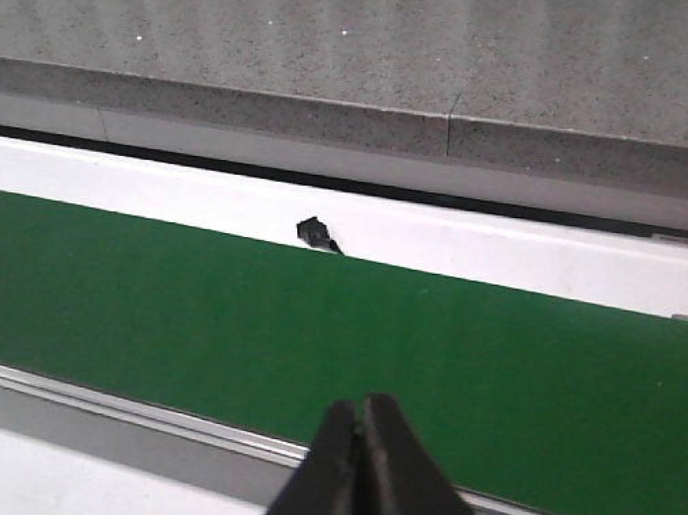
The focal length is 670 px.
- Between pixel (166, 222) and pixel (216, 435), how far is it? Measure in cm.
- I get 18.9 centimetres.
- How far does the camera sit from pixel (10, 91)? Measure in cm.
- Depth: 69.7 centimetres.
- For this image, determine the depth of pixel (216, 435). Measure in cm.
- Approximately 35.0 centimetres.
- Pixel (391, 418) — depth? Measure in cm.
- 10.4 centimetres or so.
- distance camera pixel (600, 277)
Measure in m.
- The depth is 0.524 metres.
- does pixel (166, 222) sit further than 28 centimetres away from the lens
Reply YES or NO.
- YES
